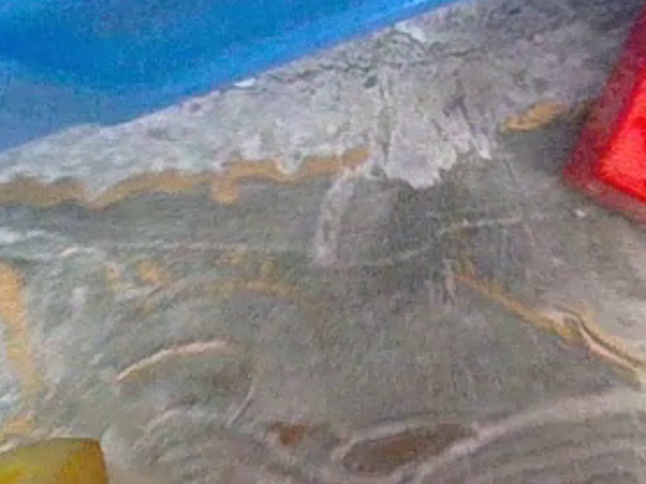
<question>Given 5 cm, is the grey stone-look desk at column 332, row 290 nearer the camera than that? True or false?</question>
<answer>False</answer>
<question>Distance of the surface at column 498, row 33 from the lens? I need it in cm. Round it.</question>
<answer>11 cm</answer>
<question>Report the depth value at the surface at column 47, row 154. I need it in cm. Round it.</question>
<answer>12 cm</answer>
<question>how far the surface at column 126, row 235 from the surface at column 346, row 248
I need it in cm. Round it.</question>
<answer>3 cm</answer>
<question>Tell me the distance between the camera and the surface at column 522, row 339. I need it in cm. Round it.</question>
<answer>11 cm</answer>
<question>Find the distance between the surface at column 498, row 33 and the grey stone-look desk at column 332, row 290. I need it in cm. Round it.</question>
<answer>4 cm</answer>
